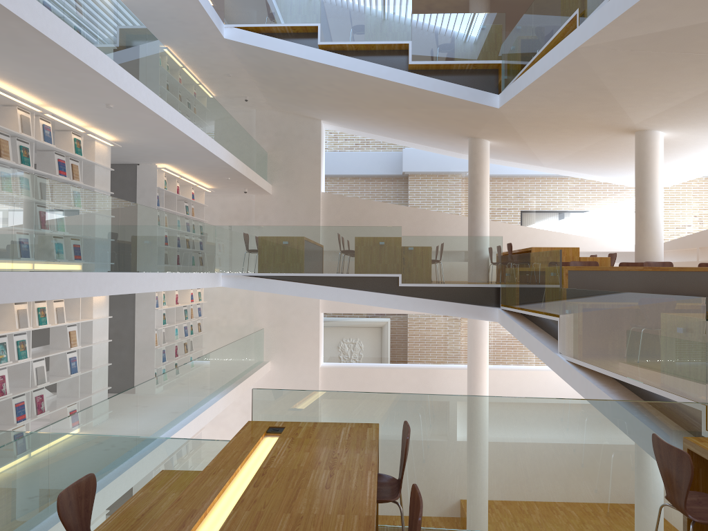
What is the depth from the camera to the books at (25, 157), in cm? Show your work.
Edges: (23, 145), (25, 165)
Real size across the line of sight: about 21.5 cm
Apparent size = sqrt((25 - 23)^2 + (165 - 145)^2) = 20 px
Focal length: about 610 px
Distance = focal length * real size / apparent size = 610 * 21.5 / 20 = 655.8 cm
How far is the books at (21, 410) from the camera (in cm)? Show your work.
Edges: (19, 401), (21, 422)
Real size across the line of sight: about 21.4 cm
Apparent size = sqrt((21 - 19)^2 + (422 - 401)^2) = 21 px
Distance = focal length * real size / apparent size = 610 * 21.4 / 21 = 621.6 cm
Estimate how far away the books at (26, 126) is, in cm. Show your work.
Edges: (24, 115), (26, 134)
Real size across the line of sight: about 20.6 cm
Apparent size = sqrt((26 - 24)^2 + (134 - 115)^2) = 19 px
Distance = focal length * real size / apparent size = 610 * 20.6 / 19 = 661.4 cm
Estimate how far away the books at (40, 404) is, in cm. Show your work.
Edges: (39, 395), (41, 414)
Real size across the line of sight: about 21.4 cm
Apparent size = sqrt((41 - 39)^2 + (414 - 395)^2) = 19 px
Distance = focal length * real size / apparent size = 610 * 21.4 / 19 = 687.1 cm
